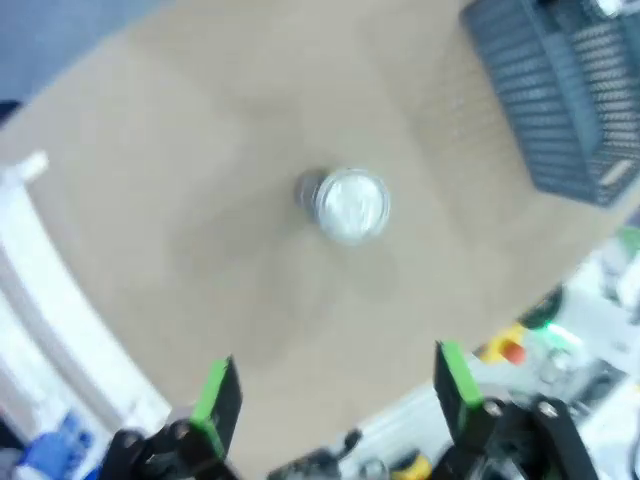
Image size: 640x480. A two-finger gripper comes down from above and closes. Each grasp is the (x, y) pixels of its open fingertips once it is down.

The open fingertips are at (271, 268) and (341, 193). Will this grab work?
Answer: No

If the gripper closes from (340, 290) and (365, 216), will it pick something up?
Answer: No

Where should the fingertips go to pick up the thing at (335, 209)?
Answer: [[329, 245], [361, 161]]

